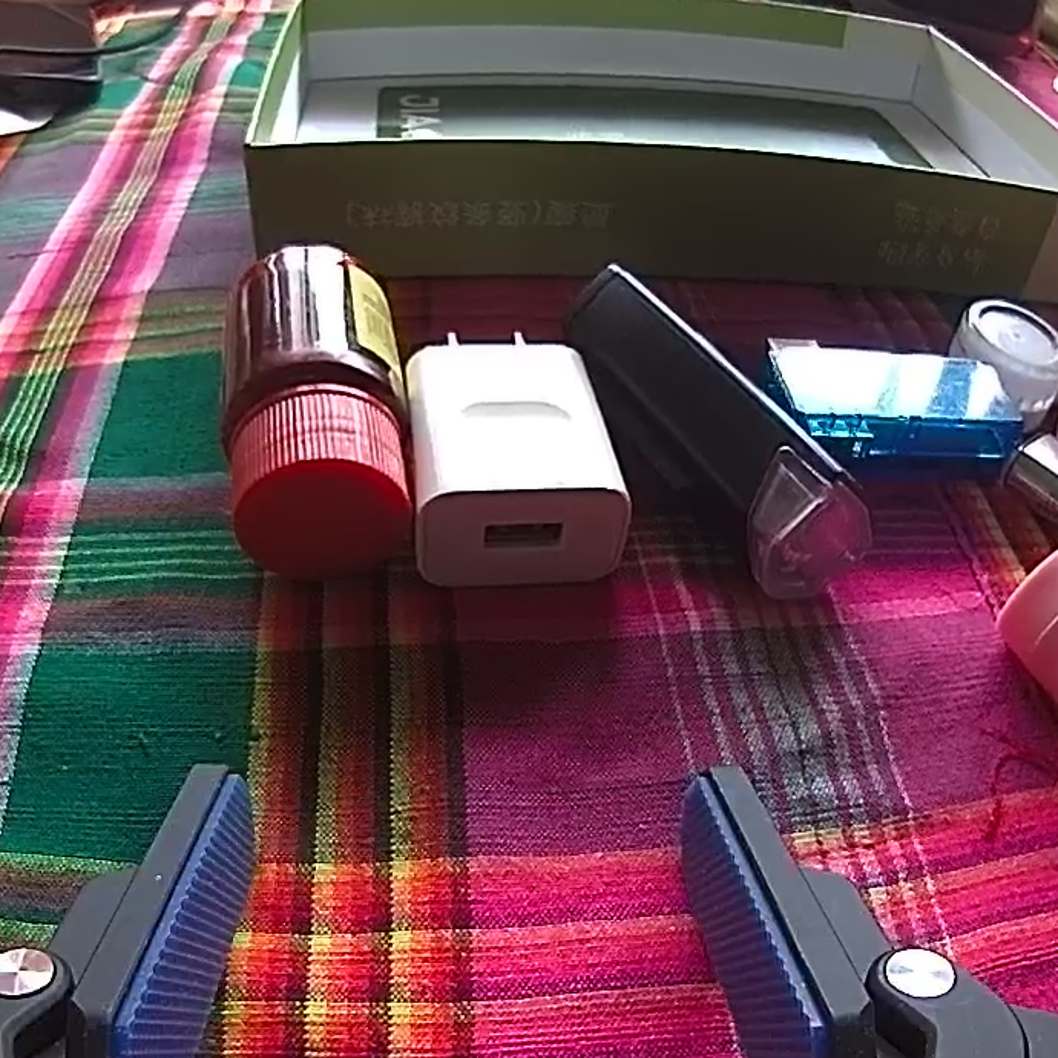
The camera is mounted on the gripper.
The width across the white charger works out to 0.03 meters.
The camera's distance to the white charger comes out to 0.14 meters.
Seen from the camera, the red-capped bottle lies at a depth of 0.14 meters.
